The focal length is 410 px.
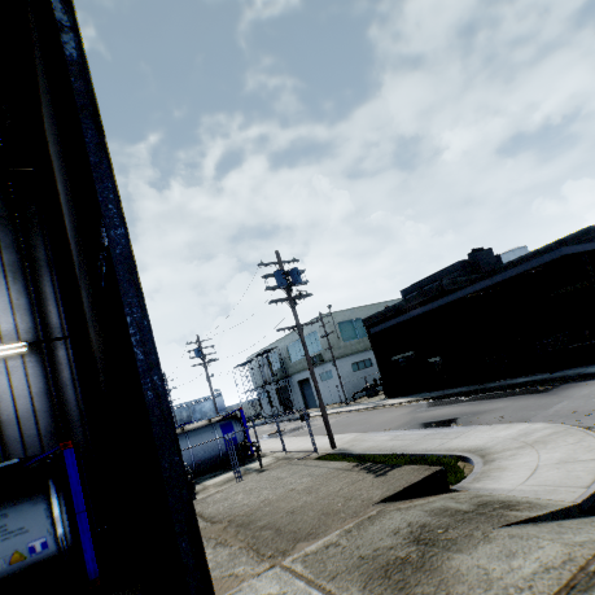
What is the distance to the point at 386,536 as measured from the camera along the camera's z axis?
21.4 feet

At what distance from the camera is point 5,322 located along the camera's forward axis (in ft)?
39.5

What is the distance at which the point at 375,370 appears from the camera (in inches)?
1836

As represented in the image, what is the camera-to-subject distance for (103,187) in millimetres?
4600

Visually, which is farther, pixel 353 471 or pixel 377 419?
pixel 377 419

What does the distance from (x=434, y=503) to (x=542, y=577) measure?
12.0ft

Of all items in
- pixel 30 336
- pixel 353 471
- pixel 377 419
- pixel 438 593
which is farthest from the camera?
pixel 377 419

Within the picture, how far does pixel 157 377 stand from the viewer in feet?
13.8

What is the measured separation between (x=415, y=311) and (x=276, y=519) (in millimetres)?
21351

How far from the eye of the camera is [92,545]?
8874 mm

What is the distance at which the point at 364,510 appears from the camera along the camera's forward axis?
8.04m

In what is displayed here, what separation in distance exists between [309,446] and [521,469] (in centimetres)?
1431

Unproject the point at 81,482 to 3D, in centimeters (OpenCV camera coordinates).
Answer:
(-509, 444, 994)

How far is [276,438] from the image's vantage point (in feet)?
99.7

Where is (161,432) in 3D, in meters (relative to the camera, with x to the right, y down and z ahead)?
(-1.31, 1.33, 4.06)

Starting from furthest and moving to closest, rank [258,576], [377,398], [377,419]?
1. [377,398]
2. [377,419]
3. [258,576]

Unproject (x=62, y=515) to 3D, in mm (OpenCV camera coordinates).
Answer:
(-4932, 4651, 8864)

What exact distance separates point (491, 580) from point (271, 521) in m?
5.81

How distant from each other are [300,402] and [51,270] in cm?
4455

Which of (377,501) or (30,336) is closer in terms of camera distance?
(377,501)

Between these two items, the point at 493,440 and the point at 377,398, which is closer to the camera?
the point at 493,440

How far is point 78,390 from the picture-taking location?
12656 millimetres

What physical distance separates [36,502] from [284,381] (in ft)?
161
